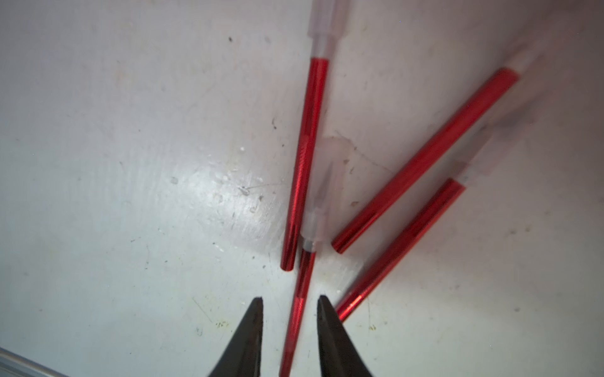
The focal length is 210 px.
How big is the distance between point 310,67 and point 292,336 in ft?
0.463

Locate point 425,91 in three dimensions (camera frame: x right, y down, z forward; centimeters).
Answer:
(5.6, -3.8, 8.9)

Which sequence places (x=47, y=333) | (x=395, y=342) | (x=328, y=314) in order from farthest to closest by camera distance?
(x=47, y=333), (x=395, y=342), (x=328, y=314)

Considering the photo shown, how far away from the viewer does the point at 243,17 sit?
88 mm

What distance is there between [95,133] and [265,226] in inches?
3.85

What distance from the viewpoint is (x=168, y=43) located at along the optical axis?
0.093 meters

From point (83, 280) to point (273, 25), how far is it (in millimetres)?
183

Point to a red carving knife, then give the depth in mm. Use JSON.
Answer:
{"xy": [299, 310], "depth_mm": 126}

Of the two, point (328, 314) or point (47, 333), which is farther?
point (47, 333)

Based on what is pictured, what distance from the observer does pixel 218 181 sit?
0.359 ft

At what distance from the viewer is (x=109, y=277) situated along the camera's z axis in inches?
5.31

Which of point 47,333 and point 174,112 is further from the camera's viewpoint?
point 47,333

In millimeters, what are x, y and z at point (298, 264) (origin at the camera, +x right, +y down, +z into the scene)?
(4, 40, 119)

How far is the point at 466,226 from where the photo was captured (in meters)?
0.104

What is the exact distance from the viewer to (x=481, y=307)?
0.116 m

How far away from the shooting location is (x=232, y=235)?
0.118 meters

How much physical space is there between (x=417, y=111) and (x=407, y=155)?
18 millimetres

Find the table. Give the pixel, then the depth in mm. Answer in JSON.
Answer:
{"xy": [130, 163], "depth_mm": 111}

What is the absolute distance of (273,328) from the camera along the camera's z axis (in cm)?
13.4
